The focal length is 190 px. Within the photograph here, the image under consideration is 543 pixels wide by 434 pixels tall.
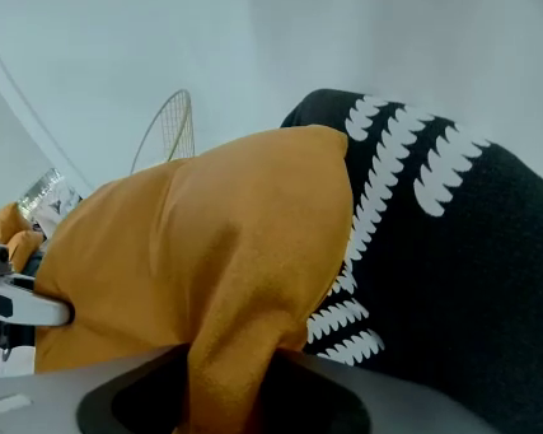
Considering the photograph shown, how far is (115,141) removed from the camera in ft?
3.151

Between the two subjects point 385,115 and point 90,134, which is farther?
point 90,134

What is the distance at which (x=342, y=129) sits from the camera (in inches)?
13.18

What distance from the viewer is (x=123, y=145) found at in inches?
39.27

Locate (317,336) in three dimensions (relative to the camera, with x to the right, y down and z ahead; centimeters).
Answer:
(10.0, 23.2, 34.0)

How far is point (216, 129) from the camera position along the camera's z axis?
1162 mm

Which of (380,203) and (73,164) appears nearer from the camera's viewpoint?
(380,203)

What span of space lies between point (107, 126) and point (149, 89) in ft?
1.112

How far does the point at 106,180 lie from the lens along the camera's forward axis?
104.8 centimetres

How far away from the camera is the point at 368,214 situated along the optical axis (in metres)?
0.318

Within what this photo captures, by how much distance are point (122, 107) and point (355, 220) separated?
4.281 feet

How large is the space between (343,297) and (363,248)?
0.464 feet

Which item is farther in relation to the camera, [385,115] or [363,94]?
[363,94]

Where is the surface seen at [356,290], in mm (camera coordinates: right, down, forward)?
(188, 150, 388)

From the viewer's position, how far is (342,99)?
34.3 centimetres

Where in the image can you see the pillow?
(219, 265)

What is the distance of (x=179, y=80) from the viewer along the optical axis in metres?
0.944

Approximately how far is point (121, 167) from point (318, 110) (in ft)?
4.178
